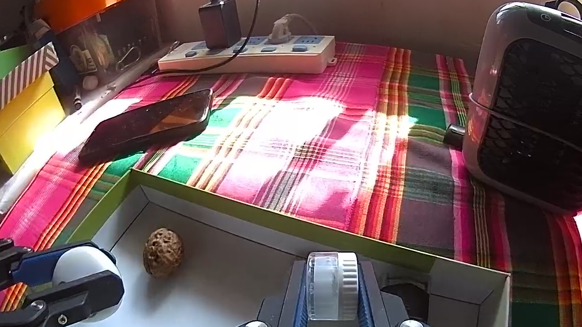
From this vantage point, how far off is the small heater?
A. 7.2cm
B. 13.2cm
C. 3.9cm
D. 2.1cm
-> B
Give your best guess for how wide the white lid is.
A. 3.8cm
B. 1.9cm
-> B
How far back from the lens is the white lid?
A. 10.5cm
B. 21.0cm
C. 14.8cm
D. 29.7cm
-> A
